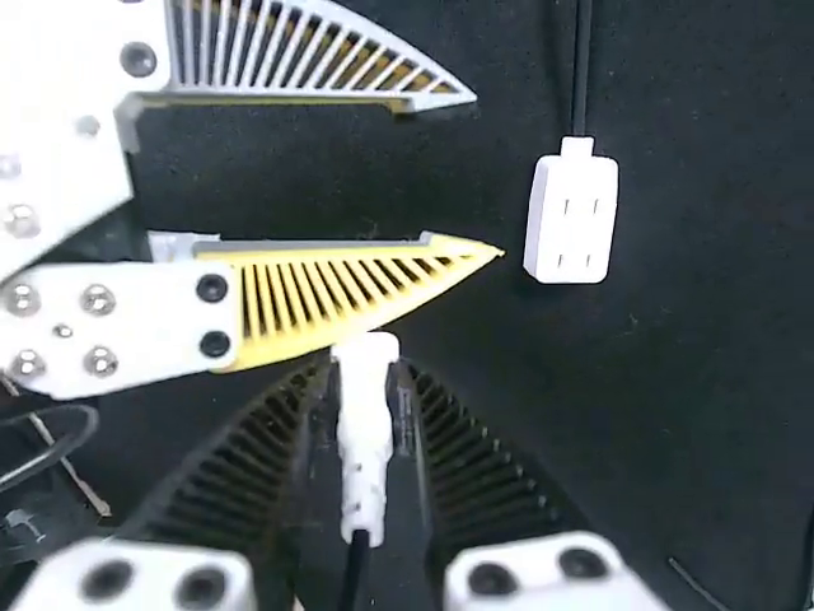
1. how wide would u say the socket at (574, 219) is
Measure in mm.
33
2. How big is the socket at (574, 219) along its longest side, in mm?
59
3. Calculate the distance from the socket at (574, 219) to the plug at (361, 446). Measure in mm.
148
